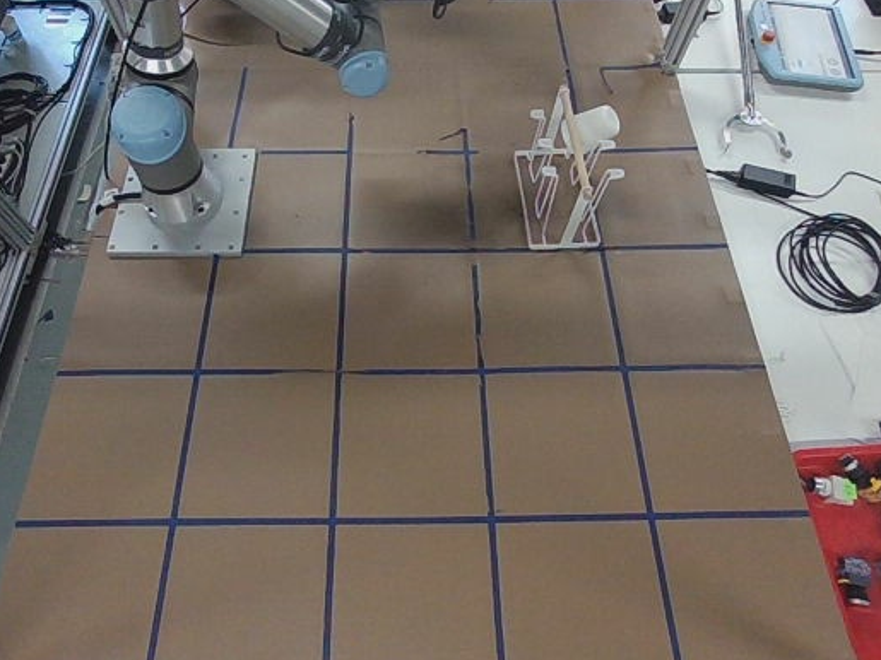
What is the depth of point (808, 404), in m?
1.103
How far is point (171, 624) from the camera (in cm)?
87.9
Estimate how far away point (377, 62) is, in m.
0.945
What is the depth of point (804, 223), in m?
1.287
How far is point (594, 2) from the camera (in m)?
1.523
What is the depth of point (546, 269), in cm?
115.4
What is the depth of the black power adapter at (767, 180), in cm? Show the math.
Edges: (739, 173), (795, 187)
Actual span ≈ 11.7 cm
Apparent span = √((795 - 739)² + (187 - 173)²) = 58 px
Focal length ≈ 630 px
Depth = focal length × actual span / apparent span = 630 × 11.7 / 58 = 127.1 cm
